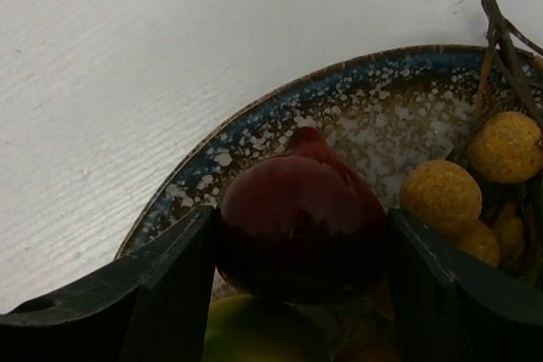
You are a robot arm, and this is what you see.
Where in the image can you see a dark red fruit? (x=303, y=237)
